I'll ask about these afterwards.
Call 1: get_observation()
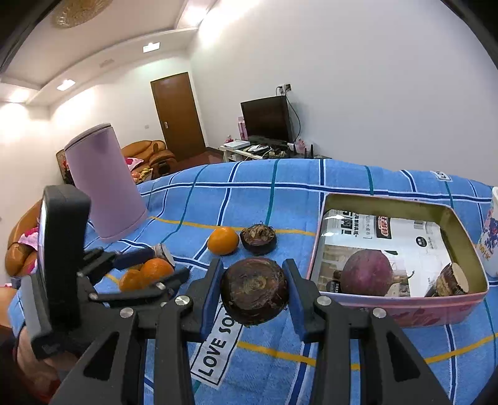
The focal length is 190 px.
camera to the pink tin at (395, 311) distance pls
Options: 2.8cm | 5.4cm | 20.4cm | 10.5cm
10.5cm
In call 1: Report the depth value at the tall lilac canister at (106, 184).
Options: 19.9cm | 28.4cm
28.4cm
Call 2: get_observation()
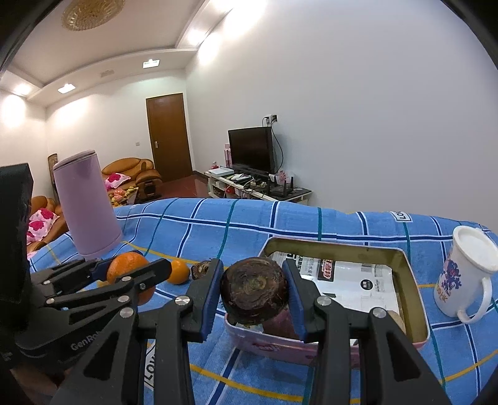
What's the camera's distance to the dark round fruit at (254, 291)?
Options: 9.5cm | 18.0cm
9.5cm
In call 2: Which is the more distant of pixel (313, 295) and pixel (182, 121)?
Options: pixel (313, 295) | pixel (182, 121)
pixel (182, 121)
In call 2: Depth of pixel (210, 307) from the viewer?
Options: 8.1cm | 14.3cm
8.1cm
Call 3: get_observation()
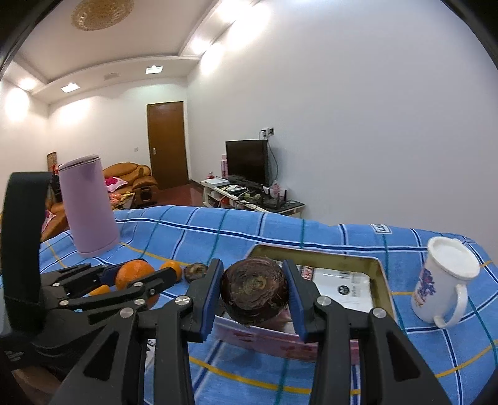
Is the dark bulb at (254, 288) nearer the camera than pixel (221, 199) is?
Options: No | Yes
Yes
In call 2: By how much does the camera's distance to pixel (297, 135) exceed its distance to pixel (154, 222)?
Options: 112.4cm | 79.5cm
112.4cm
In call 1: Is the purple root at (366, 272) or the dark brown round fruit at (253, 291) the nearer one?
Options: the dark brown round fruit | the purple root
the dark brown round fruit
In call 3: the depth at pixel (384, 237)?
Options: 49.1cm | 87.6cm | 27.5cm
27.5cm
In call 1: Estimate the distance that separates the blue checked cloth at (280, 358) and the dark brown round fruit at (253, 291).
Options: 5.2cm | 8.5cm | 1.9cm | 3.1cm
8.5cm
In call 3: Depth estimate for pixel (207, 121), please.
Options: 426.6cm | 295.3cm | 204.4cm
295.3cm
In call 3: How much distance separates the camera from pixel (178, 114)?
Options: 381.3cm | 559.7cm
381.3cm
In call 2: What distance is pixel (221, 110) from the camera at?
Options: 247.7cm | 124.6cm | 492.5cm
247.7cm
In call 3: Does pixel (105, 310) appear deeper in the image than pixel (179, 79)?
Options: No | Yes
No
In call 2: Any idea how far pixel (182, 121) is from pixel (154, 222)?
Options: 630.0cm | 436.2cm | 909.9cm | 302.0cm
436.2cm
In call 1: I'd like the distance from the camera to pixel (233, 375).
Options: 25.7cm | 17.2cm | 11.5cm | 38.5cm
11.5cm
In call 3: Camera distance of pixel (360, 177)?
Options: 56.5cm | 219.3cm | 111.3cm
111.3cm
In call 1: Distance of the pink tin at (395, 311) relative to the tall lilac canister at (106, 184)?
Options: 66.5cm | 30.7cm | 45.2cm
45.2cm
